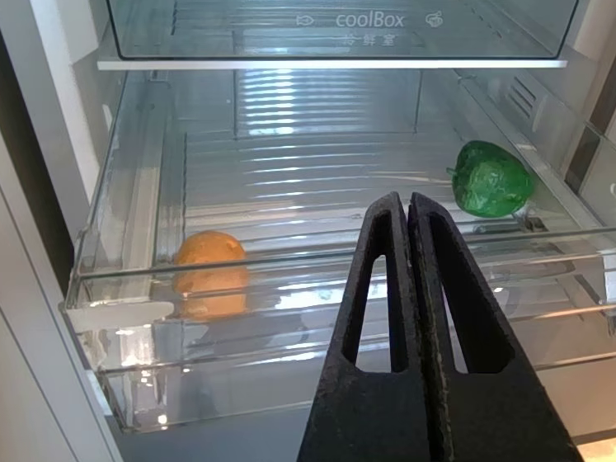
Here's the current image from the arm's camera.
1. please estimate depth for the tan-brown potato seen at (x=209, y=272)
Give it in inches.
About 12.8 in.
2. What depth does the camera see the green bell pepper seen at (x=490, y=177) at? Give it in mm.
Somewhere near 538 mm.
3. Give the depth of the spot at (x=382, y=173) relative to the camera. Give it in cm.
Roughly 65.4 cm from the viewpoint.
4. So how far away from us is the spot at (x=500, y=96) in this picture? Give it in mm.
684 mm.
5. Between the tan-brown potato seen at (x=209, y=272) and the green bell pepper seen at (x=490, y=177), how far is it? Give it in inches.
roughly 13.2 in
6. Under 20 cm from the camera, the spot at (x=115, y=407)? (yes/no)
No
